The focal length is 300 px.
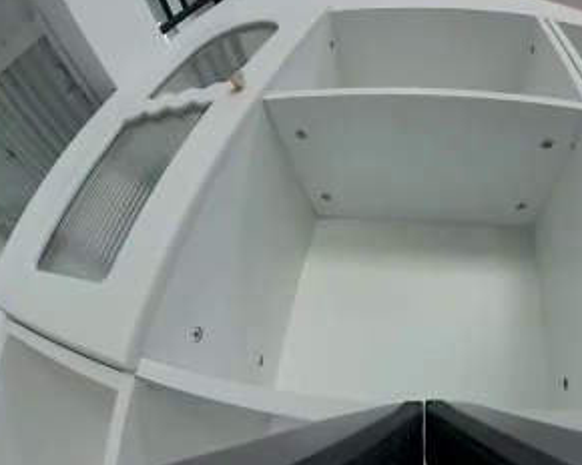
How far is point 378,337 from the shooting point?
1.312 feet

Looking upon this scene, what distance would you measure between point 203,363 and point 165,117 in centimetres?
31.8

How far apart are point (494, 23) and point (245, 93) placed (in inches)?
17.61

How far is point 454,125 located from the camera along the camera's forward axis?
1.005 ft

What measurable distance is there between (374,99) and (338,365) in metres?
0.348

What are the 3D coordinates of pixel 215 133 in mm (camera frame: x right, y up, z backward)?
(-83, 105, -342)

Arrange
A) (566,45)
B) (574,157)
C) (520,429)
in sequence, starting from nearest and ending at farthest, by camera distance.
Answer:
(520,429) < (574,157) < (566,45)

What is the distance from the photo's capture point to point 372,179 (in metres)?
0.430

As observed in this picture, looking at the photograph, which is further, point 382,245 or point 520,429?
point 382,245

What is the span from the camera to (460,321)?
0.362 metres

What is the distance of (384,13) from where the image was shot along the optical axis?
19.13 inches

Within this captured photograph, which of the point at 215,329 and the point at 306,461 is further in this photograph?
the point at 215,329

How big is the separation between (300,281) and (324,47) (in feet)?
1.371

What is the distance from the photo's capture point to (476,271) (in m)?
0.390

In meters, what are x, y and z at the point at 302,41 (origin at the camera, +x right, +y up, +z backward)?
(-0.002, 0.294, -0.449)

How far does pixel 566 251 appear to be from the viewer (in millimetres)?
255

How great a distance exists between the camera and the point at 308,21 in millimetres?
488

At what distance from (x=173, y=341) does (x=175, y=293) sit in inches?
1.60

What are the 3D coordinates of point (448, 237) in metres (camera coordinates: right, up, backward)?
(0.247, -0.005, -0.439)

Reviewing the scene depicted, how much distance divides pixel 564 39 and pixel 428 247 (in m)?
0.413

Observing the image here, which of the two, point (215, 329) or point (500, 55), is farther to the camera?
point (500, 55)

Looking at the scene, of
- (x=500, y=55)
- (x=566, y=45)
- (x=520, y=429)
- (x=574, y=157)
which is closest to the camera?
(x=520, y=429)

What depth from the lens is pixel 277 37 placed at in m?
0.469
